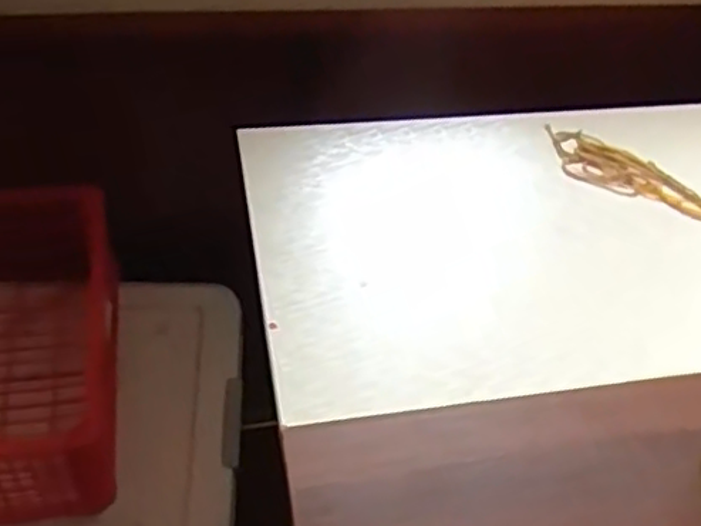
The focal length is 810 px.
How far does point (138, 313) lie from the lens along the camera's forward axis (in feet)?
3.56

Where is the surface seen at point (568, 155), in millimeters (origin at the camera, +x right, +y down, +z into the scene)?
(183, -90, 674)

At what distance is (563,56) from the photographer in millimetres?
1037

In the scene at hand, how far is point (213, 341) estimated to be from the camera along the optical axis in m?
1.05

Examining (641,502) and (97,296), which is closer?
(641,502)

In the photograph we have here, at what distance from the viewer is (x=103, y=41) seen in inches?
33.28

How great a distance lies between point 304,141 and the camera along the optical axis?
65.0 cm

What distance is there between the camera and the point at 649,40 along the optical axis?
3.400 ft

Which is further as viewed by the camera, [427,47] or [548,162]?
[427,47]

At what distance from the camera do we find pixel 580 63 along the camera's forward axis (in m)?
1.05

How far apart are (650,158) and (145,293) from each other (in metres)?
0.68

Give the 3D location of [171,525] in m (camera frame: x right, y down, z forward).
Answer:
(-0.189, 0.278, 0.869)

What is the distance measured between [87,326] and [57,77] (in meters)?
0.30

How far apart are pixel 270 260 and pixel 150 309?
56.5 centimetres

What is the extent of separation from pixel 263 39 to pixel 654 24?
20.14 inches

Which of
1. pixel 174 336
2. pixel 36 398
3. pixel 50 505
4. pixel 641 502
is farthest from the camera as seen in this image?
pixel 174 336

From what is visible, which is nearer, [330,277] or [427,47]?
[330,277]

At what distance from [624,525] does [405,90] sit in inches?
26.83

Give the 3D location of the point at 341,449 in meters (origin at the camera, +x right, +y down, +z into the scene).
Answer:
(-0.005, 0.104, 0.451)

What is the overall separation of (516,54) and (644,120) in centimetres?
33.5

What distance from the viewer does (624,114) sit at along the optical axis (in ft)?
2.36

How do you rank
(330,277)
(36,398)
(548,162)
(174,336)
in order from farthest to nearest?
(174,336) → (36,398) → (548,162) → (330,277)

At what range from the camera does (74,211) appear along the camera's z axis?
1013mm
